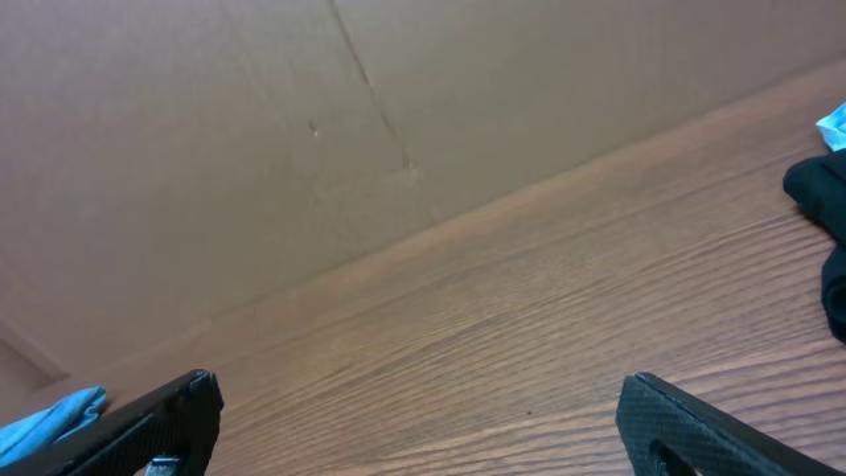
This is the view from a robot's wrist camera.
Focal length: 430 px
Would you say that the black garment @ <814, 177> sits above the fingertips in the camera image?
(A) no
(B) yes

B

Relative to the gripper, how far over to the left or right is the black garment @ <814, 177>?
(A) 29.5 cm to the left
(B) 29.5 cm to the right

B

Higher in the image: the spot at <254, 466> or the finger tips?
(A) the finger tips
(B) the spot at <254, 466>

A

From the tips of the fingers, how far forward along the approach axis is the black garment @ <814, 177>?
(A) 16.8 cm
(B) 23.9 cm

B

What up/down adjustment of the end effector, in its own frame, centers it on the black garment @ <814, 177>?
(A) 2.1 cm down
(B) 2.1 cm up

A

